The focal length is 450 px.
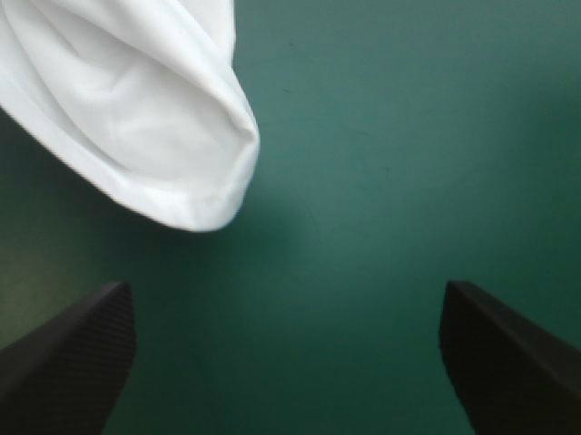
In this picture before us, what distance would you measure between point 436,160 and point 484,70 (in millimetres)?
56

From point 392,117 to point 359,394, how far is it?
6.10 inches

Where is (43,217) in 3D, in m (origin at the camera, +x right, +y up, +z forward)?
(-0.118, -0.011, 0.219)

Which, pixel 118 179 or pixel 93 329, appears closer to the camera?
pixel 93 329

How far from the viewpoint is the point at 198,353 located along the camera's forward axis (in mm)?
237

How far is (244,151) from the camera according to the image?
0.224 metres

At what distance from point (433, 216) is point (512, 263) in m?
0.057

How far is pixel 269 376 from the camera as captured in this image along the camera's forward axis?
24.4 centimetres

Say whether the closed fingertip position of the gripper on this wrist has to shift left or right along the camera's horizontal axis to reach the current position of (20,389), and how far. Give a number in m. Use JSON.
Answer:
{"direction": "left", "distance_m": 0.044}

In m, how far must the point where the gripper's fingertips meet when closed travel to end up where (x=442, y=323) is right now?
0.040

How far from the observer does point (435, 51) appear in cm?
24.1

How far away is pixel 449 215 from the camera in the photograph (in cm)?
25.3

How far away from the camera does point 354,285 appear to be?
247 mm

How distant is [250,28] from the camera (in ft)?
0.734

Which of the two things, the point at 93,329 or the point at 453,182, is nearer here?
the point at 93,329

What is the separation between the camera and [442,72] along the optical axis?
0.243 meters

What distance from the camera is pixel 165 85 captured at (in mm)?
213

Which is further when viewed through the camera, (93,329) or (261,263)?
(261,263)

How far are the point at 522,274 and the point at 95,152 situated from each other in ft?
0.792

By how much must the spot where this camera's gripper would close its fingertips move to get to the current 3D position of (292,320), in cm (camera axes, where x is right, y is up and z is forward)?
(0.2, -3.7, 12.4)

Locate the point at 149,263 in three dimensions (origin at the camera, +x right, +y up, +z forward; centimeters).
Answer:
(-7.0, -3.5, 22.9)

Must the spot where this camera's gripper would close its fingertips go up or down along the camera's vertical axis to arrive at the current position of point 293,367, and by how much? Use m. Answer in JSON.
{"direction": "down", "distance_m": 0.063}

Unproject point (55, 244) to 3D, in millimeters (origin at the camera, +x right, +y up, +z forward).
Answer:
(-113, -24, 221)

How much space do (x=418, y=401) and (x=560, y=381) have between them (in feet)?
0.683

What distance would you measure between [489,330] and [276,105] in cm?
16.2
